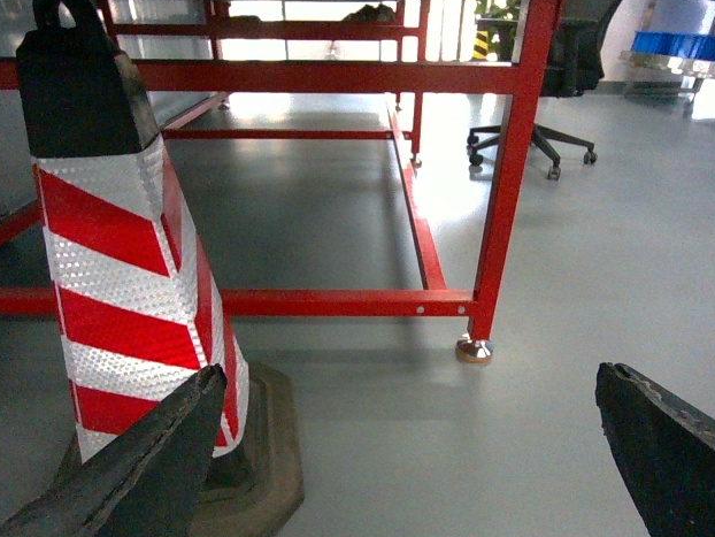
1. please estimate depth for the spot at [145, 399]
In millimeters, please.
568
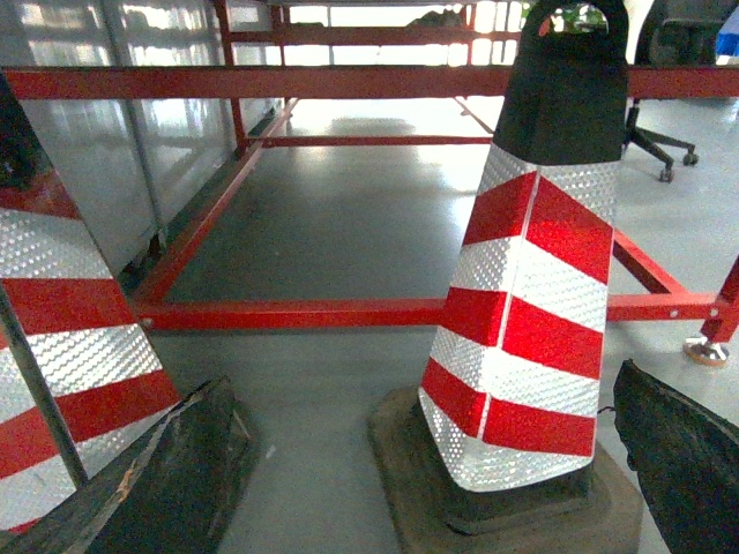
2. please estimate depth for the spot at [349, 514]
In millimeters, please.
664
